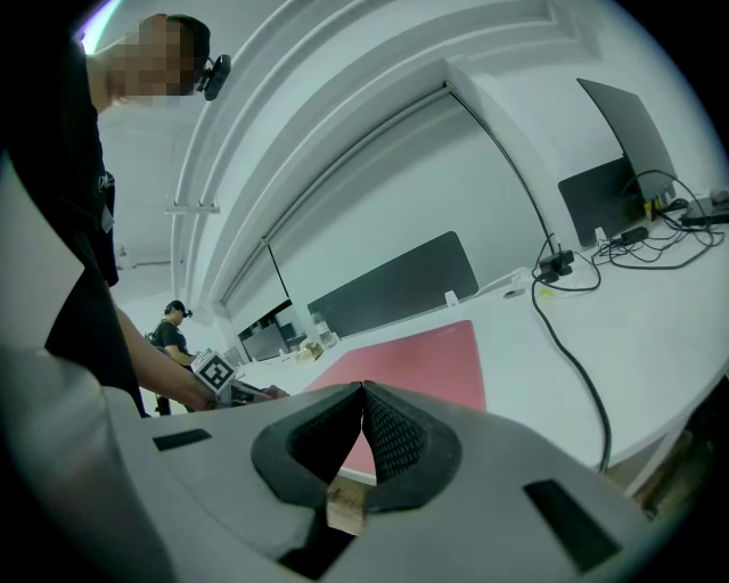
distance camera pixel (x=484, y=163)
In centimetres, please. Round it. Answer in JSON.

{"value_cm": 61}

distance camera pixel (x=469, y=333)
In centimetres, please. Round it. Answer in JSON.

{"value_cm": 35}

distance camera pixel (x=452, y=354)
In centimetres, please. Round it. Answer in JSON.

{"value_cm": 31}

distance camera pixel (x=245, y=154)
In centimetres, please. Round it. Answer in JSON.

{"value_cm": 87}

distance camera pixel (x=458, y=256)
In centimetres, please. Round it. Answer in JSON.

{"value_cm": 55}

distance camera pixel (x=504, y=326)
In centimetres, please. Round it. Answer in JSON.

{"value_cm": 30}

